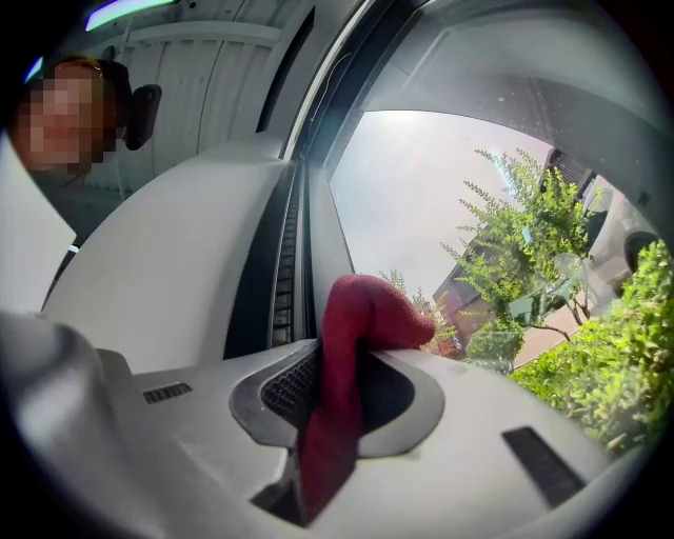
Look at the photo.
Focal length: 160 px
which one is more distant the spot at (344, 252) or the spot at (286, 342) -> the spot at (344, 252)
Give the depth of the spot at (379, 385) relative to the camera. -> 0.072 meters
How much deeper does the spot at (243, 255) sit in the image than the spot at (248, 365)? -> 0.126 meters
